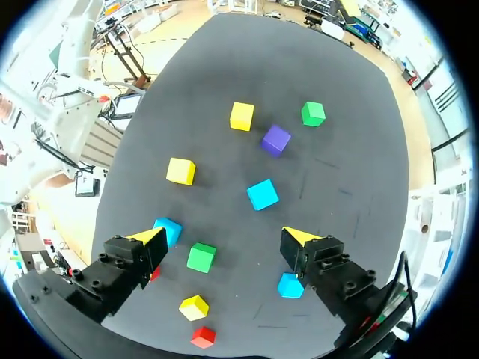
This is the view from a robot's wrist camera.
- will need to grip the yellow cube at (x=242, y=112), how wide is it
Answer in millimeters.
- roughly 30 mm
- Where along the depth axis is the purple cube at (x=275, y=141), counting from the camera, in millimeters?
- roughly 201 mm
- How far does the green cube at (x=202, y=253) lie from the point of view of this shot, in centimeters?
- roughly 17.8 cm
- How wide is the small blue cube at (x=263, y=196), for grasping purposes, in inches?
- roughly 1.3 in
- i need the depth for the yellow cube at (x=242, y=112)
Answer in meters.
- roughly 0.212 m
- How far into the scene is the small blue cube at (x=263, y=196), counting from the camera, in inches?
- roughly 7.4 in
